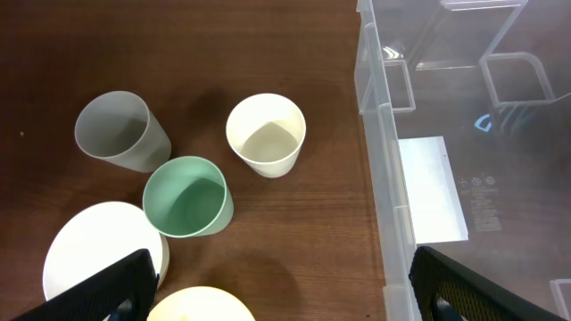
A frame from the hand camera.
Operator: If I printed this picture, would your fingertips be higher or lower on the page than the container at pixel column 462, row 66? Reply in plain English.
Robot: The fingertips are lower in the picture.
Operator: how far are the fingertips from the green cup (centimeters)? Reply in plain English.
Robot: My estimate: 26.7 cm.
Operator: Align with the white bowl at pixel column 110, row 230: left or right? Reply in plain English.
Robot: Left, I think.
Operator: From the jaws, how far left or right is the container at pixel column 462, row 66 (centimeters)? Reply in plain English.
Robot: Around 23.8 cm right.
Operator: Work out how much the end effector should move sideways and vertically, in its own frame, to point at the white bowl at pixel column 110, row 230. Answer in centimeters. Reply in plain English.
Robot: It's 20.0 cm left and 14.1 cm down in the gripper's frame.
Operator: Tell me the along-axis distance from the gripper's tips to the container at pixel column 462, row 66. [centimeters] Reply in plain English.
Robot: 33.6 cm from the fingertips.
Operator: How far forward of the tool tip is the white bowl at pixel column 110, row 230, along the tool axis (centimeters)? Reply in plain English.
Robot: About 18.7 cm, forward only.
